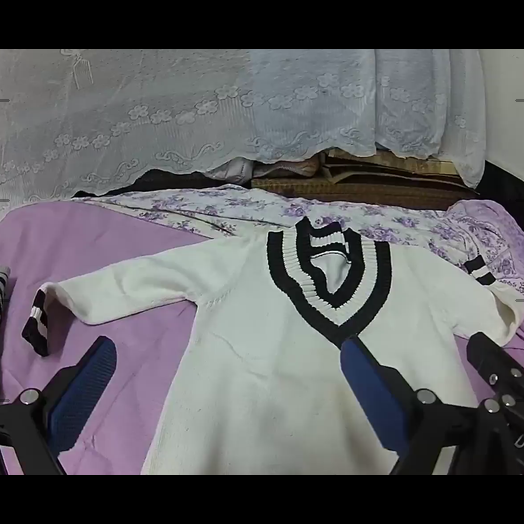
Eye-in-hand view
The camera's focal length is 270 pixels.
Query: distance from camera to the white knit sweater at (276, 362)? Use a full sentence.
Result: Along the camera's viewing axis, the white knit sweater at (276, 362) is 270 mm out.
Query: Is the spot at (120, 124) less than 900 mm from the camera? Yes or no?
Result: Yes
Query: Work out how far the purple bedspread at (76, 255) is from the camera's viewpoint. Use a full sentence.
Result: From where the picture was taken, the purple bedspread at (76, 255) is about 402 mm away.
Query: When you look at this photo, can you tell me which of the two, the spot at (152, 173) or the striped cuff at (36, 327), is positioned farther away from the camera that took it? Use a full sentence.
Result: Ranking the spot at (152, 173) and the striped cuff at (36, 327) by depth, the farther comes out as the spot at (152, 173).
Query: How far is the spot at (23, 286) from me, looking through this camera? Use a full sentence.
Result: The camera sees the spot at (23, 286) at a depth of 318 mm.
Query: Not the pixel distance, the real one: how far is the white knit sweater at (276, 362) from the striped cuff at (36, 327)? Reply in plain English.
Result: Straight-line distance, the white knit sweater at (276, 362) to the striped cuff at (36, 327): 279 mm.
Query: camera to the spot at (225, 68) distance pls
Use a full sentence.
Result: Along the camera's viewing axis, the spot at (225, 68) is 497 mm out.
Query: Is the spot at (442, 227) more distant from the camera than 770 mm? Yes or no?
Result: No
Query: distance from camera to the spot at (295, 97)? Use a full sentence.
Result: The photo places the spot at (295, 97) at a depth of 527 mm.
